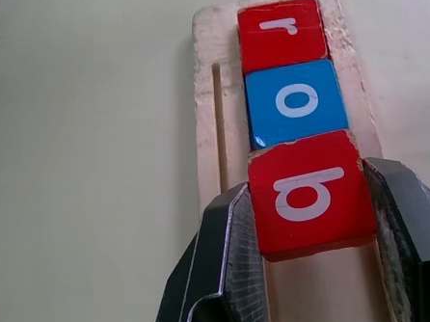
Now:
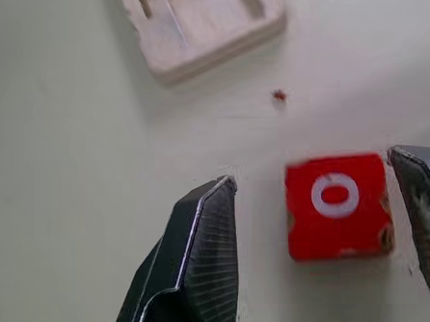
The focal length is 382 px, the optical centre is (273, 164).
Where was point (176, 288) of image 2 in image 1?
on the gripper
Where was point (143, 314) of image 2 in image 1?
on the gripper
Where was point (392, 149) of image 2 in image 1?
on the gripper
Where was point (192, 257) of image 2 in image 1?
on the gripper
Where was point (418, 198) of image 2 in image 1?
on the gripper
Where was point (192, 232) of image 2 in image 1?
on the gripper
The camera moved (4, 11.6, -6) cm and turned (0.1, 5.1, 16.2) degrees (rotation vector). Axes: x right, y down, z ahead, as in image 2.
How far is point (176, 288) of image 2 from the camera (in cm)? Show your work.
Same point in image 1: it moves with the camera, so can't triangulate
Depth ~ 6.3 cm
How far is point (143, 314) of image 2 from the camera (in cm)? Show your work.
Same point in image 1: it moves with the camera, so can't triangulate
Depth ~ 6.1 cm
